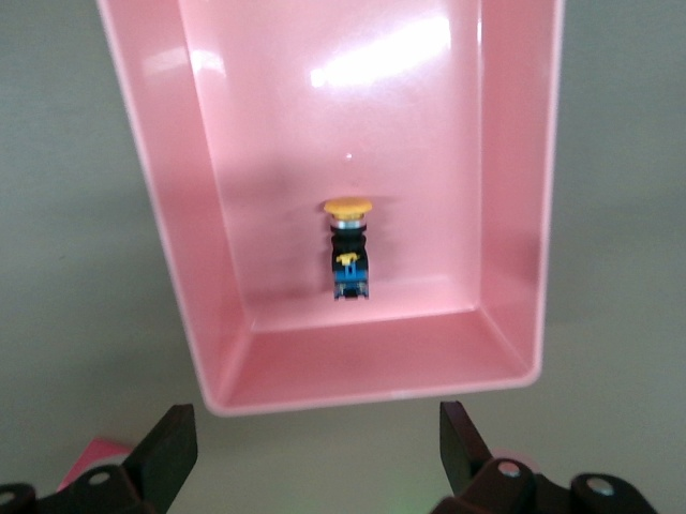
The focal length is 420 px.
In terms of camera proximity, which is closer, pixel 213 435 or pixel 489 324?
pixel 489 324

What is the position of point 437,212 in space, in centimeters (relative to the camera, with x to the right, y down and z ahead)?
(7.9, -4.0, 35.6)

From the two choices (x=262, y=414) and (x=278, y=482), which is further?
(x=278, y=482)

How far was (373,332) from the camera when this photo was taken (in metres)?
0.37

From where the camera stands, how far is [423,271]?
37.5 cm

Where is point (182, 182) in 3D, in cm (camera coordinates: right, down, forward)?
(-11.2, -5.3, 28.5)

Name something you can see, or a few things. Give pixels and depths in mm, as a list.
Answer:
- tray (198, 245): 305 mm
- button (345, 250): 334 mm

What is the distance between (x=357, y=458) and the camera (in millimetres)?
453

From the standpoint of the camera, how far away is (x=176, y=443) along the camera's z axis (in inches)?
5.21

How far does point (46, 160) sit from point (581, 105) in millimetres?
434

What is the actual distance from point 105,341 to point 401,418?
1.000 ft

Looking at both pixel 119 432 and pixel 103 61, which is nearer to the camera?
pixel 103 61

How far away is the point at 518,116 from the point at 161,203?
0.24 metres

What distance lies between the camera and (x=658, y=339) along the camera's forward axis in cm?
40.7

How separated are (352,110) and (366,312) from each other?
0.585 feet

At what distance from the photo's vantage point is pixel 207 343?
30.4 centimetres

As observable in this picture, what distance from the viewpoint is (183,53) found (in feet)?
0.99

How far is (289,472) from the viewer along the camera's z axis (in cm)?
45.9
